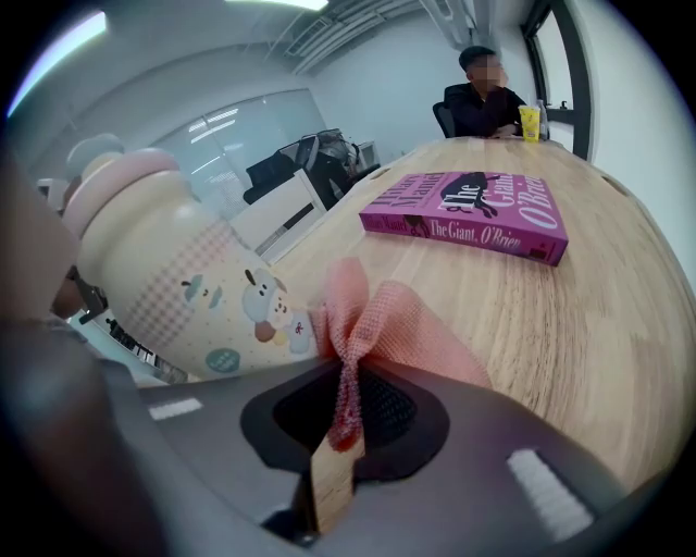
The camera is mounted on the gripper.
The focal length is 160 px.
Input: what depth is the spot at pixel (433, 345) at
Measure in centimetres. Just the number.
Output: 10.1
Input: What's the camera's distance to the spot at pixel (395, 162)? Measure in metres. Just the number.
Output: 0.557
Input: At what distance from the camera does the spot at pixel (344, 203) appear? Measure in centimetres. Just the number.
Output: 39.0
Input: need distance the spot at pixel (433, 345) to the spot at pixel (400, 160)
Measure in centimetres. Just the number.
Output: 68.7
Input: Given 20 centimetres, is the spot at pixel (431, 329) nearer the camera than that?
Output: Yes.
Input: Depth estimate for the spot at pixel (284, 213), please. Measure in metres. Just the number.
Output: 0.460
